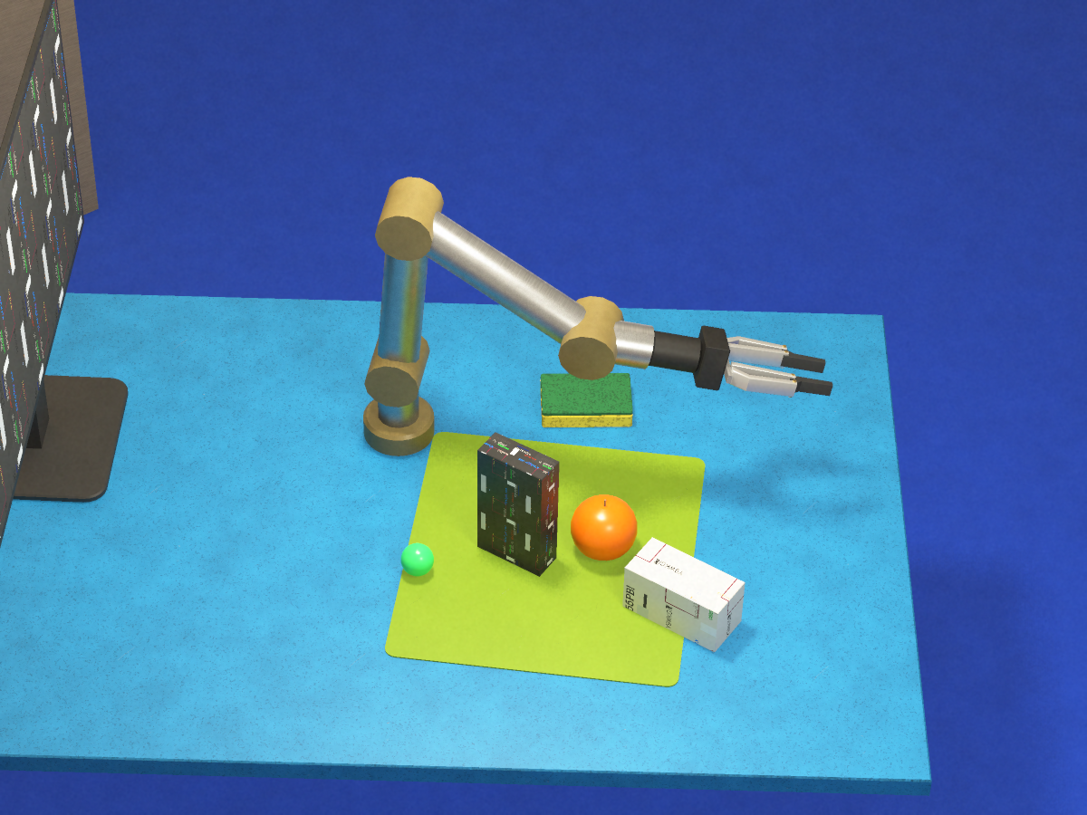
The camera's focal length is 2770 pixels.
Query: If I'm looking through this camera, how far away is the box @ (683,594)? Roughly is fine. Spell it out.
Result: Three hundred twenty-one centimetres.
Query: distance from camera to the spot at (99,464)? Roughly is fine. Spell it out.
Result: Three hundred forty-four centimetres.
Query: How far back from the lens is the ball @ (417,560)? Roughly is fine. Spell it out.
Result: Three hundred twenty-nine centimetres.
Query: What's the camera's distance to the spot at (47,225)? Roughly is fine. Spell it out.
Result: Three hundred thirty-nine centimetres.
Query: Find the depth of the sponge @ (586,401). Roughly is fine. Spell it out.
Result: Three hundred fifty-one centimetres.
